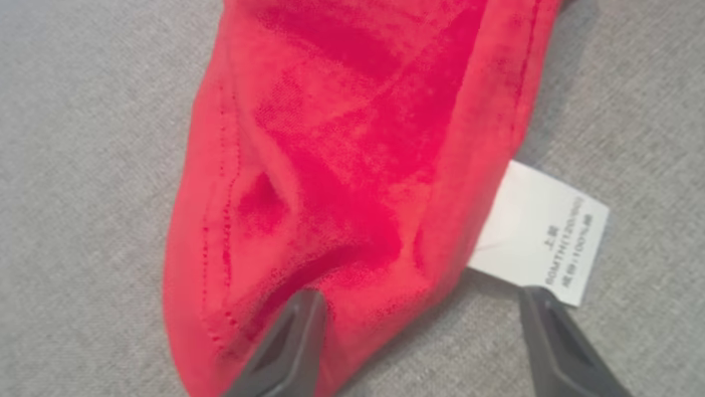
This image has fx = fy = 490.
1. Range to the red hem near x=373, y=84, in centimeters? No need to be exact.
13 cm.
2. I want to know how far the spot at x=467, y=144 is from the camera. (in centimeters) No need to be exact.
11 cm.
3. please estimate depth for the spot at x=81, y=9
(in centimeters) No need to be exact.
24 cm.
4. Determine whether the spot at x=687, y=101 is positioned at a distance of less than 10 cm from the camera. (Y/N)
N.
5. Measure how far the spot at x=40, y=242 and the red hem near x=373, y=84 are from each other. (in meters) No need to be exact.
0.11 m.
